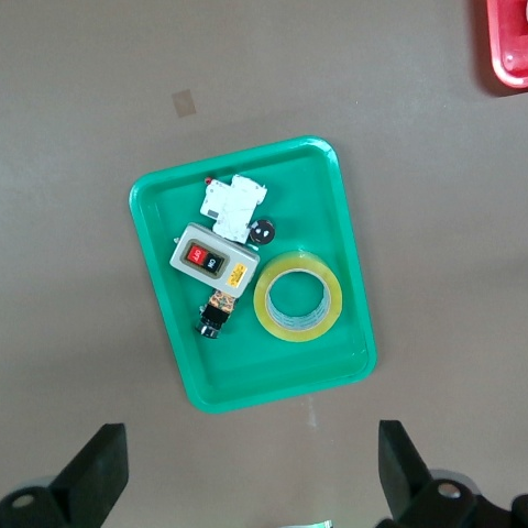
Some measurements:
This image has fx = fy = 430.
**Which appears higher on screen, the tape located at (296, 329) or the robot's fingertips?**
the tape located at (296, 329)

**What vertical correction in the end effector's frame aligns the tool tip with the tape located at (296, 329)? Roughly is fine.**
down: 2 inches

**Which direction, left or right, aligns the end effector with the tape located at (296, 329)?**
right

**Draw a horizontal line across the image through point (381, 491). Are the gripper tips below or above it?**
above

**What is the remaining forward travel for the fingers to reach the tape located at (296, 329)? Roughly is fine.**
15 inches

